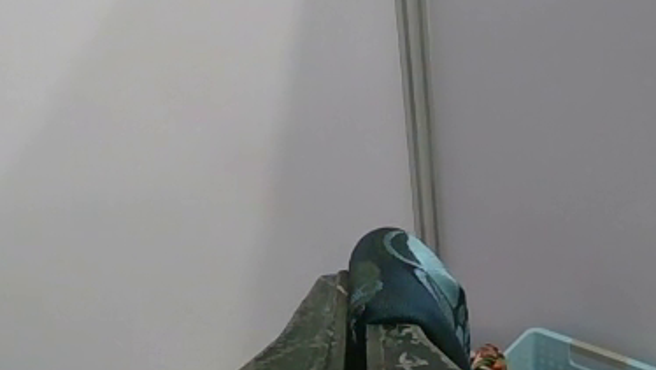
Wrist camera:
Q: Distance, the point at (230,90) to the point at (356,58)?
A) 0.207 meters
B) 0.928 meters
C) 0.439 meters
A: A) 0.207 meters
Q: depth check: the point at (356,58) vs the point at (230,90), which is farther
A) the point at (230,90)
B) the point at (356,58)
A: B) the point at (356,58)
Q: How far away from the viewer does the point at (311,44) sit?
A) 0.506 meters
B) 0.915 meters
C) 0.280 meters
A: B) 0.915 meters
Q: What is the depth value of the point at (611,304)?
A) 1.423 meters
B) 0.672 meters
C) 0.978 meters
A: C) 0.978 meters
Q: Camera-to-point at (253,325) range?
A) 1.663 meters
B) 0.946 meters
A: B) 0.946 meters
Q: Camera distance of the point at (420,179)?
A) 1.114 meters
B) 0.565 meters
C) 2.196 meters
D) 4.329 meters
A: A) 1.114 meters
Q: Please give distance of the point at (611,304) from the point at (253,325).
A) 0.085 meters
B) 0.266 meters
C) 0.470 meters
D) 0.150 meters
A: C) 0.470 meters
